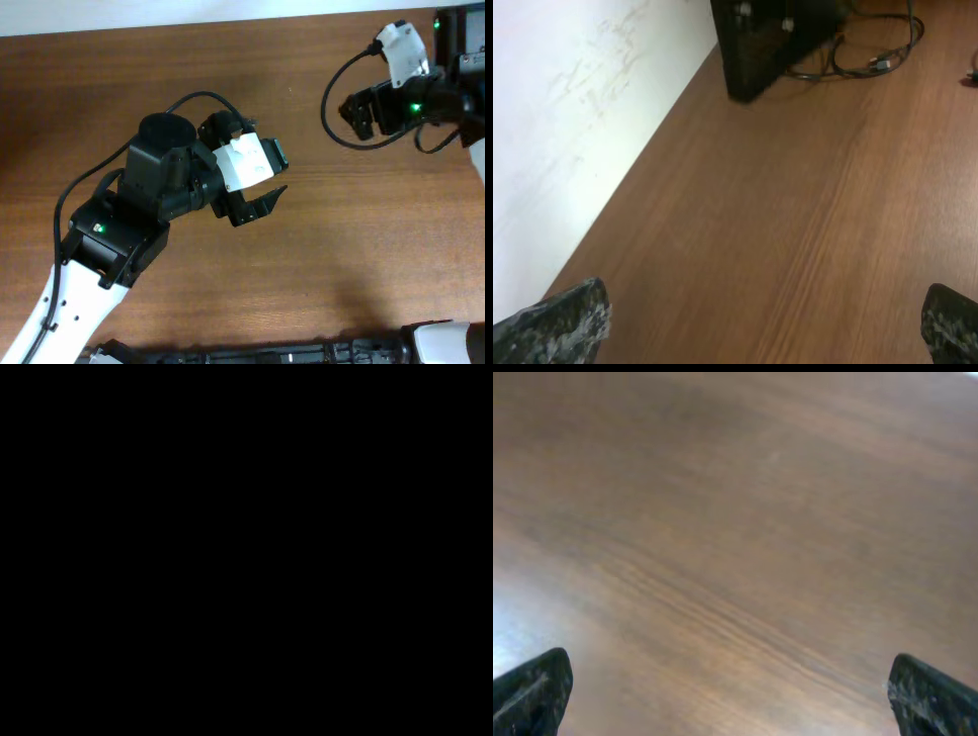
(1) To aim the TCP right at the black box at pixel (x=766, y=46), is that up or down in the image?
Solution: Up
(2) What's the distance to the black box at pixel (x=766, y=46) from the camera position?
Solution: 16.7 centimetres
(3) How far across, left or right, is the black box at pixel (x=766, y=46) from the jaws?
Solution: 0.2 centimetres to the left
